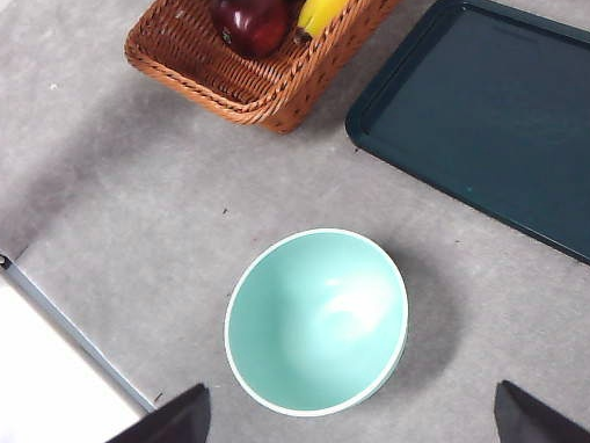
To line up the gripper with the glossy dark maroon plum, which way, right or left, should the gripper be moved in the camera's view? left
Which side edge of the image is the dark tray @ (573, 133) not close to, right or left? left
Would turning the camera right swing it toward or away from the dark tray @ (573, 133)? toward
